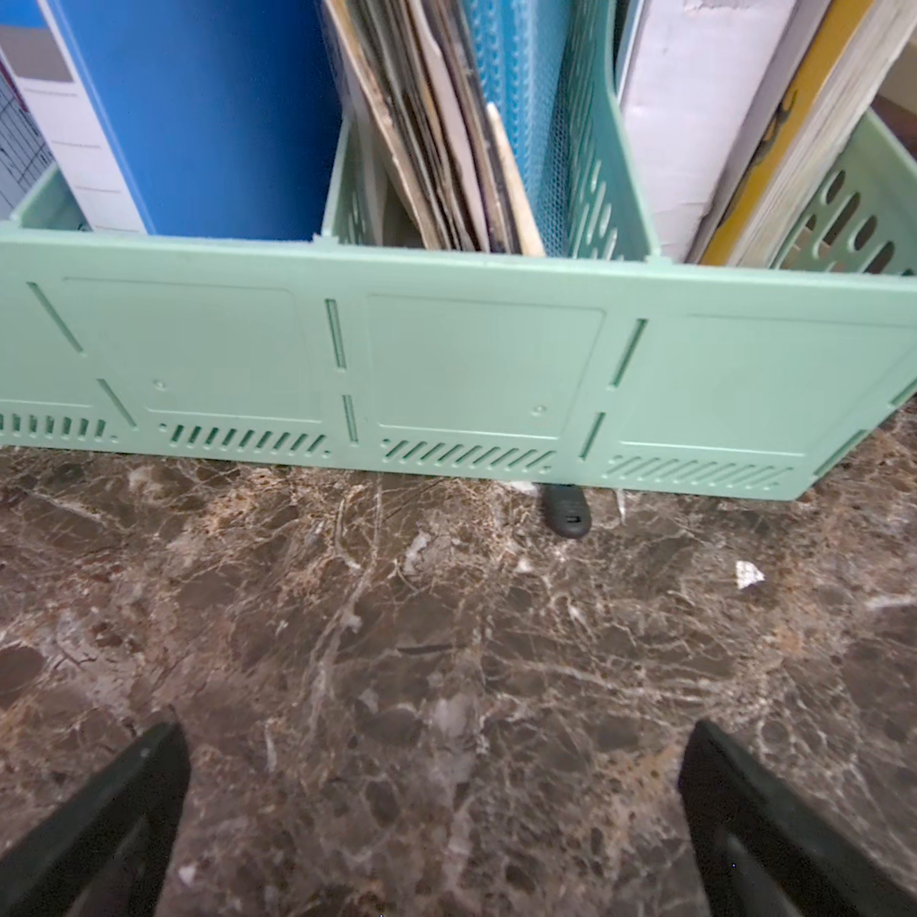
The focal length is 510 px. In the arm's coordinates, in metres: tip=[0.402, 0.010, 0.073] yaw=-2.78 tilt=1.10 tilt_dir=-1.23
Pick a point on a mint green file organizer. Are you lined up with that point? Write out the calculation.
Mint green file organizer: at (427, 373)
Spot straight below the gripper: (419, 785)
Error right in the picture ≈ -0.001 m
Error up in the picture ≈ 0.091 m
Picture right, in the arm's axes = (cos(yaw), sin(yaw)) = (cos(-2.78), sin(-2.78)) = (-0.935, -0.354)
Picture up, in the arm's axes = (-sin(yaw), cos(yaw)) = (0.354, -0.935)
Move = error right · picture right + error up · picture up = -0.001 · (-0.935, -0.354) + 0.091 · (0.354, -0.935) = (0.033, -0.085) m
New position = tip + move = (0.402, 0.010) + (0.033, -0.085) = (0.435, -0.075) m
Distance to move = √(0.033² + (-0.085)²) = 0.091 m
Lined up (within 0.02 m)? 0.091 ≥ 0.02, so no
